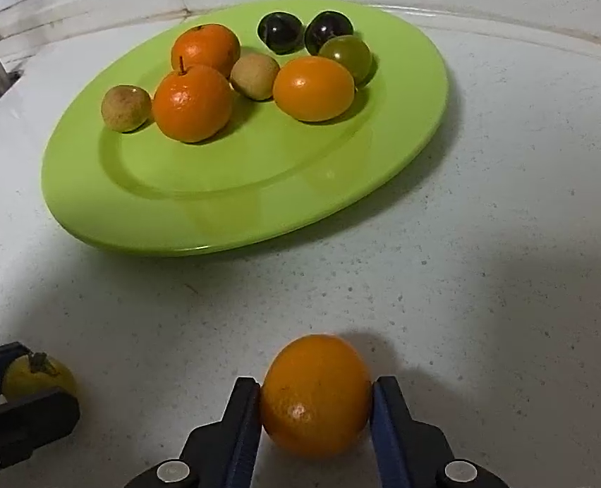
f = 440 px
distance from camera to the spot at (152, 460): 12.5 cm.
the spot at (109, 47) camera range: 34.2 cm.
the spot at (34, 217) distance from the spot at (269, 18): 18.0 cm.
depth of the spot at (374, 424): 10.4 cm.
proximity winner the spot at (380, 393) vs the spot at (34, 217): The spot at (380, 393).
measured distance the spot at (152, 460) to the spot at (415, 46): 22.6 cm.
